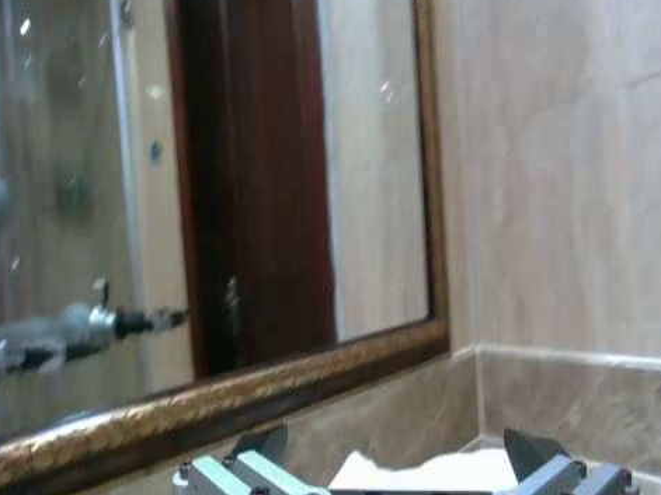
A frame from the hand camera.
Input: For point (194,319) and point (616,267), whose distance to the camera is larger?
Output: point (194,319)
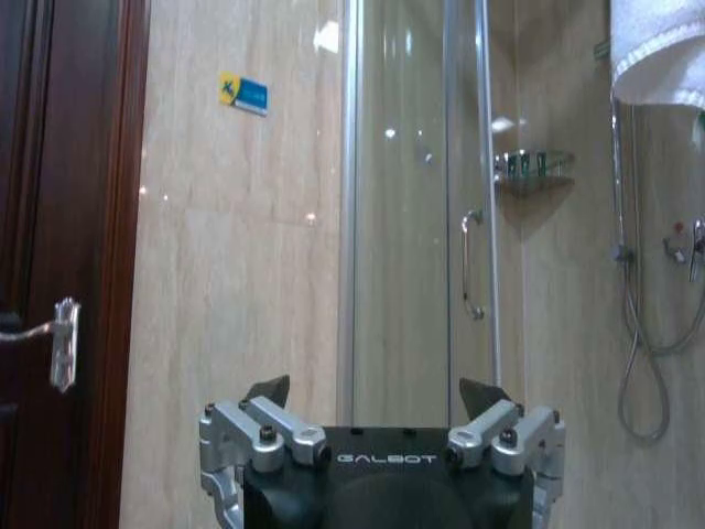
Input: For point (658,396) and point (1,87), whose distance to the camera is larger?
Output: point (658,396)
